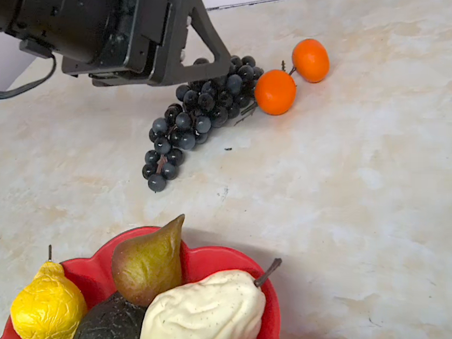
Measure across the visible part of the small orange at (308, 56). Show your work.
Actual size ≈ 4.4 cm
Endpoints: (297, 44), (326, 75)
Size in the image = √((326 − 297)² + (75 − 44)²) = 42 px
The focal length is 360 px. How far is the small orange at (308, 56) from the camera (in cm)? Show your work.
Distance from the camera = focal length × actual size ÷ size in the image = 360 × 4.4 ÷ 42 = 37.7 cm
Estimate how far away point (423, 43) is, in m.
0.377
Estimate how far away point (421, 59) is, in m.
0.366
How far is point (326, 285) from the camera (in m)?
0.268
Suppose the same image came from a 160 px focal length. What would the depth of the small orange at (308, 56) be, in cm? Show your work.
Distance from the camera = focal length × actual size ÷ size in the image = 160 × 4.4 ÷ 42 = 16.8 cm
